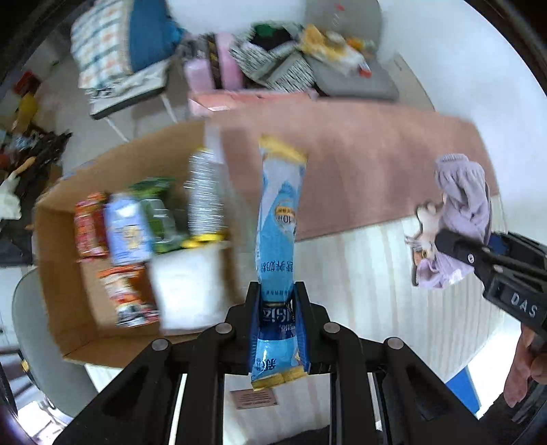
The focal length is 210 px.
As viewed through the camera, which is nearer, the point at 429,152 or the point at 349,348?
the point at 349,348

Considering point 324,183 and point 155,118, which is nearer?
point 324,183

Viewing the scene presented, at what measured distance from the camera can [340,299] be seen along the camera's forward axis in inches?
11.96

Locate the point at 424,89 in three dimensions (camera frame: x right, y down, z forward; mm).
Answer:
(625, -596, 553)

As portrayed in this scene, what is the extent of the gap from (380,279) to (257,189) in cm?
24.6

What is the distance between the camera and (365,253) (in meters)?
0.314

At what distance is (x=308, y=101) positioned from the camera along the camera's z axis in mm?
334

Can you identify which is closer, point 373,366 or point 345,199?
point 373,366

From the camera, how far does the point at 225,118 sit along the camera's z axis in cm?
31.7

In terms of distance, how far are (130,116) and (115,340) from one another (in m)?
1.432

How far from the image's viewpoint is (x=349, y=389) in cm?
4.4

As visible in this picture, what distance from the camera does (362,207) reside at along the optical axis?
12.62 inches

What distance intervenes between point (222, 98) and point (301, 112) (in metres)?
0.565

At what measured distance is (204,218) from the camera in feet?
0.773

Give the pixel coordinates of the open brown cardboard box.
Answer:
(68, 274)

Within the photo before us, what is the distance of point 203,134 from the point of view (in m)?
0.281

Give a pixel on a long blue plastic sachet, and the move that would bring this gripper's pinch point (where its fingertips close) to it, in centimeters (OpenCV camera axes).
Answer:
(278, 218), offset (0.2, -4.3, -1.0)

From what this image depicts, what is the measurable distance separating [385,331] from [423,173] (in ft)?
1.049

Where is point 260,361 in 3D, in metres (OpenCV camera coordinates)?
(-0.008, 0.071, 0.099)
